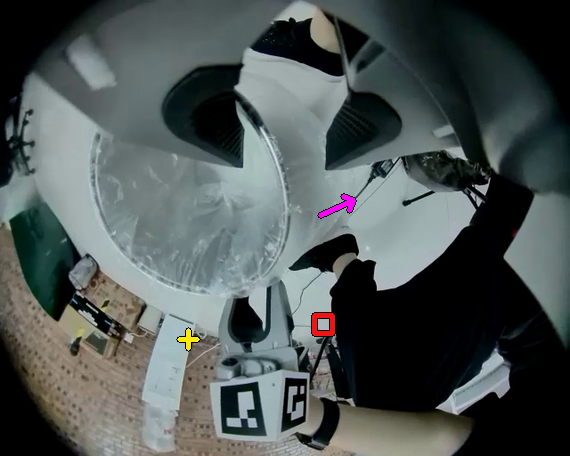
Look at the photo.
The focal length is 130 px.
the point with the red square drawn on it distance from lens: 108.5 centimeters
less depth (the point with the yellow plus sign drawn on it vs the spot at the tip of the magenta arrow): The spot at the tip of the magenta arrow
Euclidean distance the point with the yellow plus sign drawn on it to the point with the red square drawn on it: 125.5 centimeters
